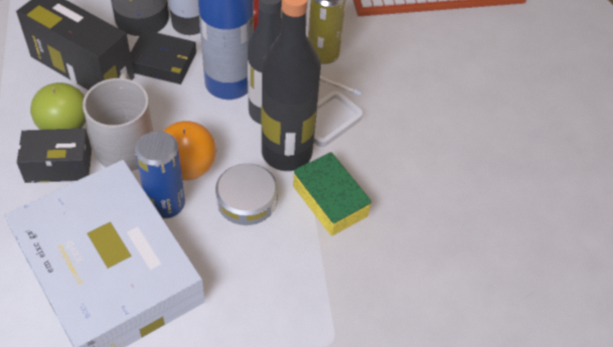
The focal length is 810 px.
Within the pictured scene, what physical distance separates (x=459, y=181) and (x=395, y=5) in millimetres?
356

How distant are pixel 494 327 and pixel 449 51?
48.6 centimetres

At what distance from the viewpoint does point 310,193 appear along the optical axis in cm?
109.6

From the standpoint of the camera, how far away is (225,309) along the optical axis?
1.035 meters

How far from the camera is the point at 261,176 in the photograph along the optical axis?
1.112m

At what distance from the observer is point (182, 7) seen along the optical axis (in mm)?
1255

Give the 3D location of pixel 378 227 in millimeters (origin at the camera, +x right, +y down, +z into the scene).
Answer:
(100, 75, 1115)

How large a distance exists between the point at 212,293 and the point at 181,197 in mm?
137

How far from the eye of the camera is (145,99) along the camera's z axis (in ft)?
3.627

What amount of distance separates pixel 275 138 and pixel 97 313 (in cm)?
32.8

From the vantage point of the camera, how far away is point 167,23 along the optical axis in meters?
1.318

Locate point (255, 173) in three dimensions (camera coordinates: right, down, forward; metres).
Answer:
(-0.071, 0.000, 1.114)

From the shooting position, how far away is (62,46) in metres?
1.174

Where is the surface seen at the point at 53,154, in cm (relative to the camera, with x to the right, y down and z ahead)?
(-33.9, -2.6, 109.7)

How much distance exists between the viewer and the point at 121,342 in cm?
98.3

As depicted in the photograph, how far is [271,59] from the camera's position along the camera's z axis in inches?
39.58
